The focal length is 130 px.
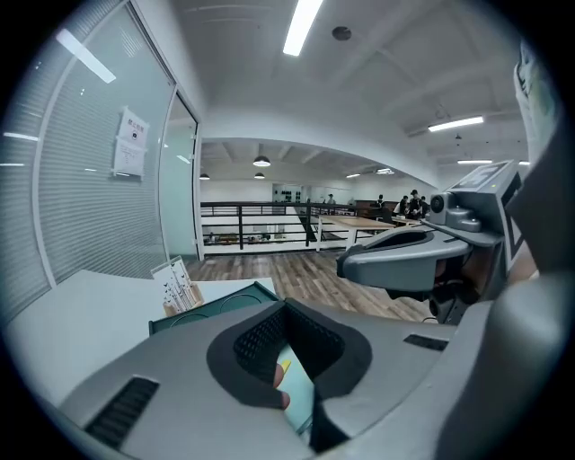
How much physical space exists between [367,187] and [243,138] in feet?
17.54

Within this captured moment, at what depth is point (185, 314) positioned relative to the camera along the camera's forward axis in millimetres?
201

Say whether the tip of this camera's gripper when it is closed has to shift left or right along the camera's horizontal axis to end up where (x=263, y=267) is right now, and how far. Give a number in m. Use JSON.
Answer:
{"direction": "left", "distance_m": 0.385}

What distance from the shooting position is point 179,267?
0.942ft

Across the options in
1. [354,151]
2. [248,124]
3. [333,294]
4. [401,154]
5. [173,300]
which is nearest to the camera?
[173,300]

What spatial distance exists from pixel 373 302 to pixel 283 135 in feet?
9.94

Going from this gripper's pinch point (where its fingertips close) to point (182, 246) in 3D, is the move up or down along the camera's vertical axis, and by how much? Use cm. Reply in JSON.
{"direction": "down", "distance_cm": 17.7}

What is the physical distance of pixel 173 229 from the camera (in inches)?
55.87

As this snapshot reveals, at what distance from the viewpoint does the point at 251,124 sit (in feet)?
6.82

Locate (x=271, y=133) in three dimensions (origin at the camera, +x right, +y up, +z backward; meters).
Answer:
(-0.291, 1.828, -2.219)

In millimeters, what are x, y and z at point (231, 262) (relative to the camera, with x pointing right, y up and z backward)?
(-952, -549, -2179)

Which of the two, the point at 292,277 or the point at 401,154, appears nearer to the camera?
the point at 292,277

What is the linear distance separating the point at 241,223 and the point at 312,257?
1.51 meters

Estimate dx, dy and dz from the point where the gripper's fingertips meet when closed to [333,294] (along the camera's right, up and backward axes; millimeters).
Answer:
(553, -718, -1396)

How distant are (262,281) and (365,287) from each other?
5.577 feet

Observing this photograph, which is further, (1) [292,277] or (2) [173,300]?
(1) [292,277]

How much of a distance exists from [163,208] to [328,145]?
306.7cm

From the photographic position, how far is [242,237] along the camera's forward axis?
2529mm

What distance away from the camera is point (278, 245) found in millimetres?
2894

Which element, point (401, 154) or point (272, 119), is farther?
point (401, 154)

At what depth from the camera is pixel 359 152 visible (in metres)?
2.79

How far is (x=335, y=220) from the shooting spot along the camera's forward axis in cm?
216.6

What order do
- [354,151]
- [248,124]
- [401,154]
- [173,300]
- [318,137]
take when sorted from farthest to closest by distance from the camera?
[401,154], [354,151], [318,137], [248,124], [173,300]

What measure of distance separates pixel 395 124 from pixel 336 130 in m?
2.39

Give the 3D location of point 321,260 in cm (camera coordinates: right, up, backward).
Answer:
(63.3, -55.4, -246.5)

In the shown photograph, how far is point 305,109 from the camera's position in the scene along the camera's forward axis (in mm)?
2241

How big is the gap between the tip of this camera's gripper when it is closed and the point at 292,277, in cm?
186.1
